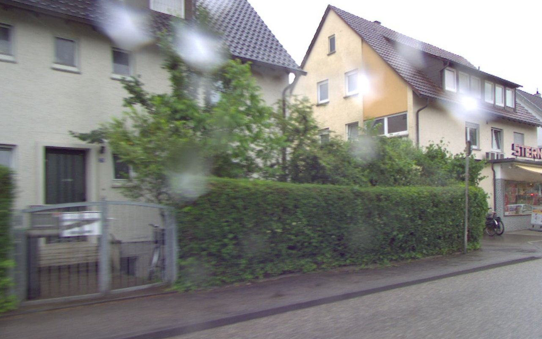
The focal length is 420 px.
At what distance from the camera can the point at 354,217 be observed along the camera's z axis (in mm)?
8680

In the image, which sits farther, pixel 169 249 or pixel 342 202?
pixel 342 202

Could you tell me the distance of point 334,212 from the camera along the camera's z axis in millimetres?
8411

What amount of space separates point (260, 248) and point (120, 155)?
9.10 ft

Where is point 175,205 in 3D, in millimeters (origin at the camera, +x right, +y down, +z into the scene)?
(-1525, 557, 6799)

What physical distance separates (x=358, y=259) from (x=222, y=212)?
3.61 m

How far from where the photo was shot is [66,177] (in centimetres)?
1066

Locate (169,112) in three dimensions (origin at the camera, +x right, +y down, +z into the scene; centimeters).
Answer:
(-219, -118, 940)

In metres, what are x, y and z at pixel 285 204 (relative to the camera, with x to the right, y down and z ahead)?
(0.28, 0.62, 7.66)

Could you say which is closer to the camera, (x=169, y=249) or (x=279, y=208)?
(x=169, y=249)

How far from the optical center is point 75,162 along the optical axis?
1083 centimetres

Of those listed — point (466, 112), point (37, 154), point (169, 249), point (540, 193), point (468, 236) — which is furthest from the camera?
point (540, 193)

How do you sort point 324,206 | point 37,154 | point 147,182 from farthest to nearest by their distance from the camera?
point 37,154
point 324,206
point 147,182

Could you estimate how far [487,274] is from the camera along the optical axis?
8.29 metres

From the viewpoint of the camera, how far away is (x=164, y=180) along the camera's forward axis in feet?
25.0

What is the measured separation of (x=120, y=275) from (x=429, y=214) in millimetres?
8011

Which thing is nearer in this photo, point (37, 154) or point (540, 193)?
point (37, 154)

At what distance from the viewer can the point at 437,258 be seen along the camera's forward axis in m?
10.2

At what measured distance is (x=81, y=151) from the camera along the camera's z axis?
35.7ft

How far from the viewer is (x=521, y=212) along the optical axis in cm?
2013

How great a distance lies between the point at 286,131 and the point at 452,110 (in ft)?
45.0

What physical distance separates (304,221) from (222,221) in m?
1.84

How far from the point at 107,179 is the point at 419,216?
7819mm
